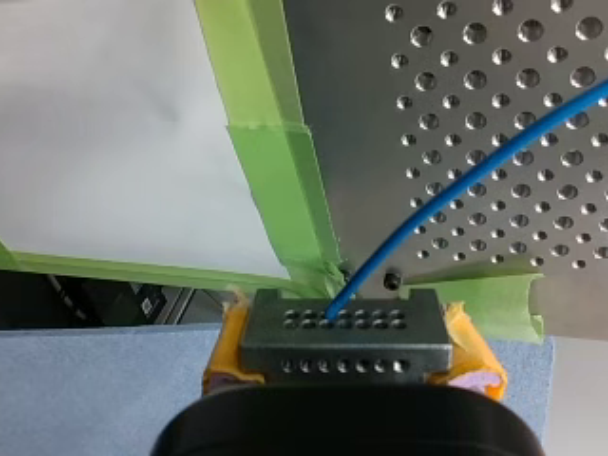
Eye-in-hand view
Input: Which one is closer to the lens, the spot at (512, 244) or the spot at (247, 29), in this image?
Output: The spot at (247, 29)
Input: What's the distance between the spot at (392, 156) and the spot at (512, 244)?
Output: ~82mm
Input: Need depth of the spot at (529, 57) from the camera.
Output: ~219mm
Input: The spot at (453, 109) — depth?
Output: ~245mm
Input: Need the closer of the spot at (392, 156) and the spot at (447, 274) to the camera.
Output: The spot at (392, 156)
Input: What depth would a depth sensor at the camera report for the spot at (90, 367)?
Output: ~437mm
